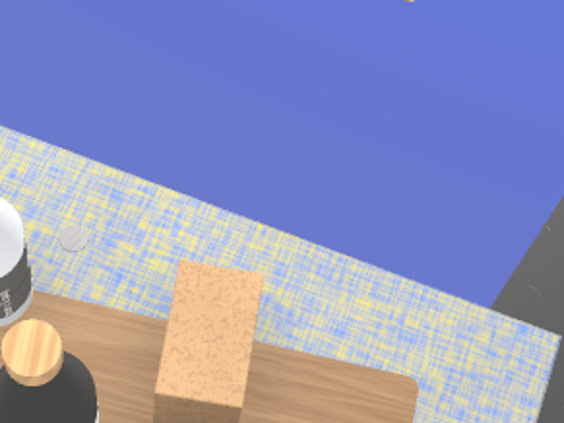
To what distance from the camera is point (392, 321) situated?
1006 mm

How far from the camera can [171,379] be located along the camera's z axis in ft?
2.952

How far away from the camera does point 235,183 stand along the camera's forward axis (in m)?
1.619

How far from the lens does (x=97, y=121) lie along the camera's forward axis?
1.604 m

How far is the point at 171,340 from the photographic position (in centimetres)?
90.9

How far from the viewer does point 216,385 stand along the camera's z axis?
90.1 centimetres
